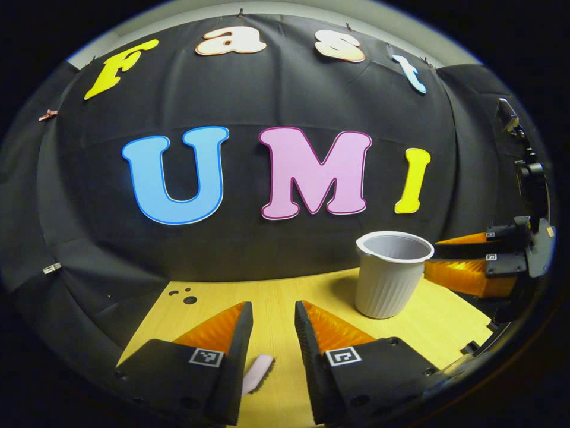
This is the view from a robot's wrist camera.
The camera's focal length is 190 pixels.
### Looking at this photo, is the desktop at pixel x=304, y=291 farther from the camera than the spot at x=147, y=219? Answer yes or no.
yes

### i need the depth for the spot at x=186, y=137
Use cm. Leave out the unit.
38

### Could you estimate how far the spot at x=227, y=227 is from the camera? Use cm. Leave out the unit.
51

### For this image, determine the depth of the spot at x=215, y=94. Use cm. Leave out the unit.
37

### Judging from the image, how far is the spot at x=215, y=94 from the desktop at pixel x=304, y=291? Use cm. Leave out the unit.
73

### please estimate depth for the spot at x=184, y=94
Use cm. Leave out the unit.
35

